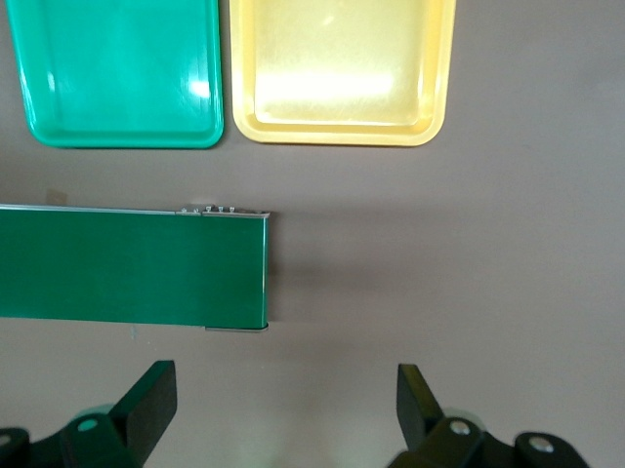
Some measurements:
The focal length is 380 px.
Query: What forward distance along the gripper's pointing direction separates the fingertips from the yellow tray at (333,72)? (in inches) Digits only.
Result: 13.9
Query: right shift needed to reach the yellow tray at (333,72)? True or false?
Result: true
